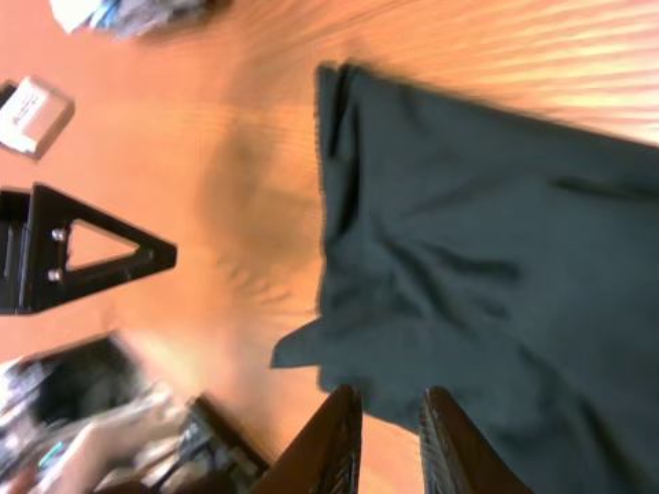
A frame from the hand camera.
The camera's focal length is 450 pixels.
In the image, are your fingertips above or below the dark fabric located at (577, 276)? Below.
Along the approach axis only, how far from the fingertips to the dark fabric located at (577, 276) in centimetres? 12.7
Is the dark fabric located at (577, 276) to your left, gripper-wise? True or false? False.
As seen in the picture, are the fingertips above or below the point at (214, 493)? Above.
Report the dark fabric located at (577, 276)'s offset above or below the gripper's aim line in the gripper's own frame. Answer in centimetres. 3.7 down
